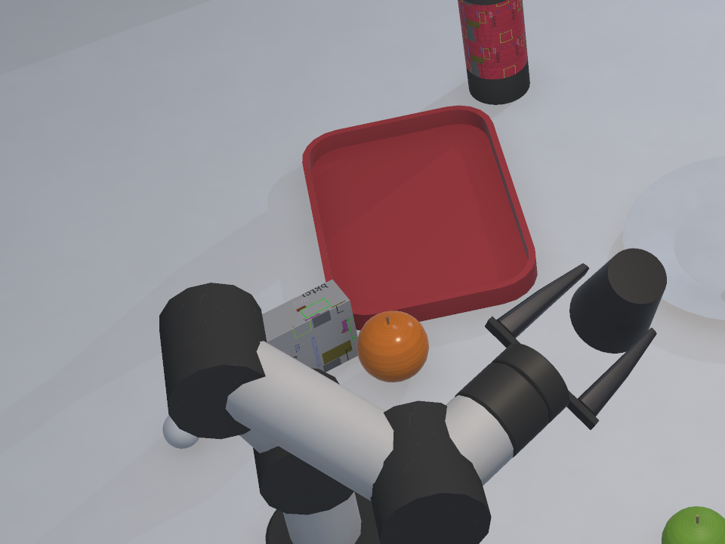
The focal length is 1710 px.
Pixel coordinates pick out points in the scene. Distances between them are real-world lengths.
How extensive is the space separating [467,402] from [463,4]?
2.451 feet

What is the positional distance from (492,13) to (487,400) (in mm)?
733

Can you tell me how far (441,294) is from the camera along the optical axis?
1877 millimetres

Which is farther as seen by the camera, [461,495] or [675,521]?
[675,521]

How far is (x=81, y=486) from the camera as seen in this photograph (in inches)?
69.27

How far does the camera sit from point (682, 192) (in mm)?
1923

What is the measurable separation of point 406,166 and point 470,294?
0.254 metres

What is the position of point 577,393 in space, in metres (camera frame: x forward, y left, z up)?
(1.753, -0.220, -0.124)

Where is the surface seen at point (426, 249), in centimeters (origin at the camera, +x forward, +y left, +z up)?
(193.0, -7.2, 2.5)

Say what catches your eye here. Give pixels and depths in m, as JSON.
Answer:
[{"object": "tray", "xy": [419, 215], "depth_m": 1.971}]

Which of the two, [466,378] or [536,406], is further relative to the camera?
[466,378]

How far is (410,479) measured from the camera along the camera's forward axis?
4.391 ft

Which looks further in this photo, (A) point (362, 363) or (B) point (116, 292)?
(B) point (116, 292)

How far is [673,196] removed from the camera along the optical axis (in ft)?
6.298

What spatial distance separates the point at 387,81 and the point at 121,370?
1.774 feet

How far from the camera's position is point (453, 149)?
6.709 feet

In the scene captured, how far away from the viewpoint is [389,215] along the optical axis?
1978mm

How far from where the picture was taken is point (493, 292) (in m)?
1.843
